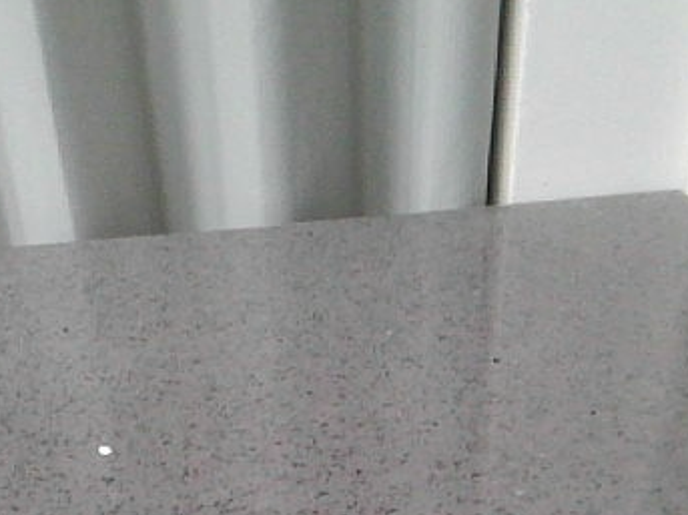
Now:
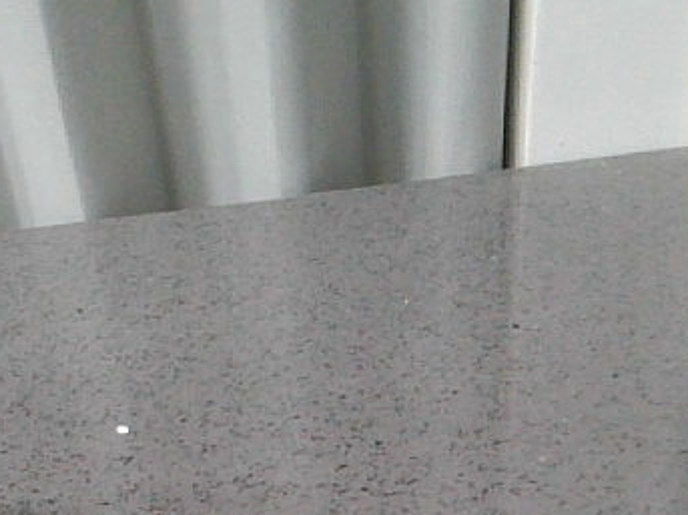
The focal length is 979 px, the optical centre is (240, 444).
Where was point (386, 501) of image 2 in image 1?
out of view
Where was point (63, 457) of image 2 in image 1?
[44, 476]
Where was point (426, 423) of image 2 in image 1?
[406, 453]
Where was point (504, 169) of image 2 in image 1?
[488, 205]
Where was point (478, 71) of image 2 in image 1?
[465, 109]
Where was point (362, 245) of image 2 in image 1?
[347, 275]
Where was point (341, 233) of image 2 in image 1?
[328, 262]
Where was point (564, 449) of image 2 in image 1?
[541, 484]
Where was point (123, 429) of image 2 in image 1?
[105, 450]
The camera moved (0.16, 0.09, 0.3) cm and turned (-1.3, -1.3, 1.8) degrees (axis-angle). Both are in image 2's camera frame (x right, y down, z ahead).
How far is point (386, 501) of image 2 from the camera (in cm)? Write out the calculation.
Same point in image 1: out of view, so can't triangulate
Depth by eye ≈ 36.7 cm
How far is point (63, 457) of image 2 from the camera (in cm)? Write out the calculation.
Same point in image 1: (44, 476)
Lens distortion: small
Without the rotation = (44, 476) rotated by (1.3, 1.3, -1.8) degrees = (68, 459)
Disparity in x = 68 - 63 = 5 px, too small to triangulate
Depth by eye ≈ 41.5 cm
